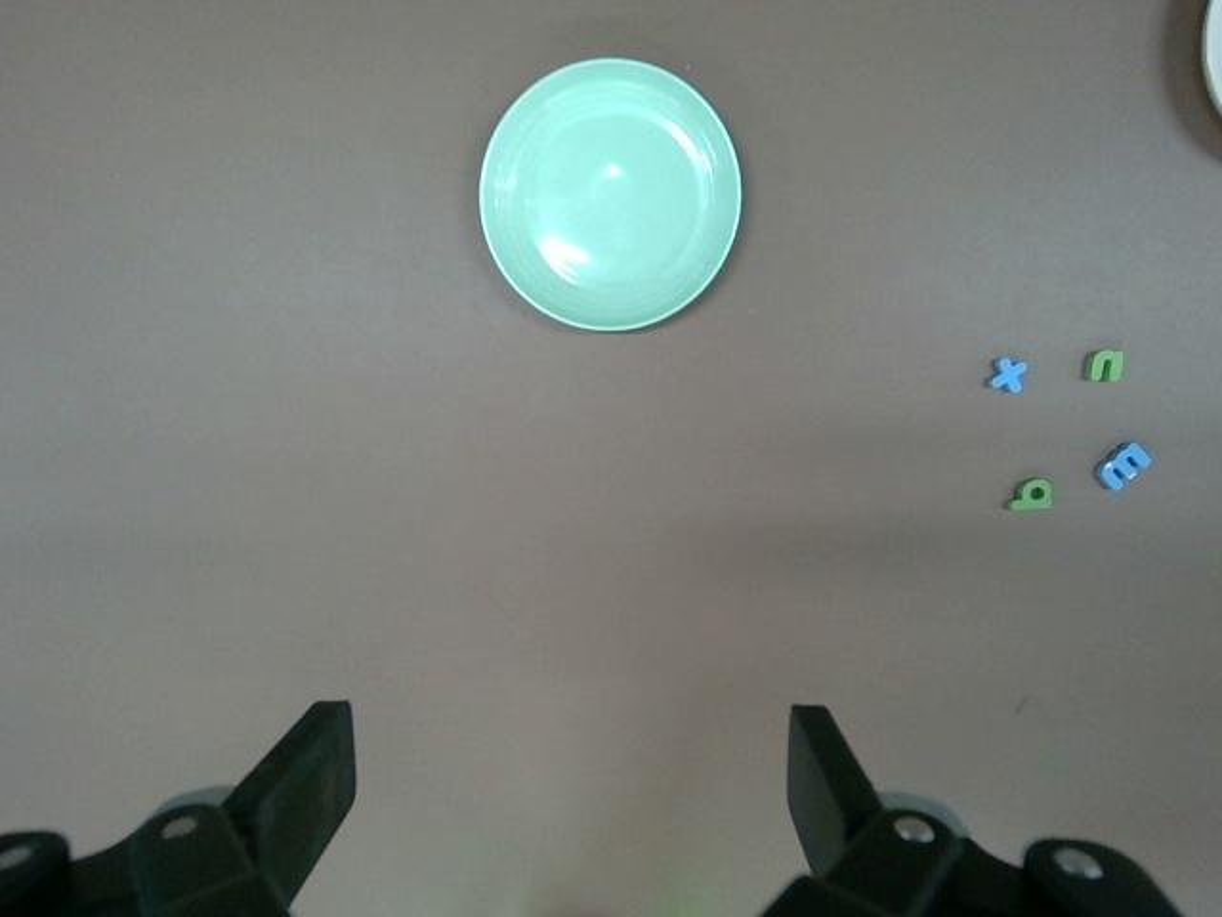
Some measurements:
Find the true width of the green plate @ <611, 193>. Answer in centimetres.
~20.1 cm.
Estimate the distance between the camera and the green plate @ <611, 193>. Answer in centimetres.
~58.1 cm.
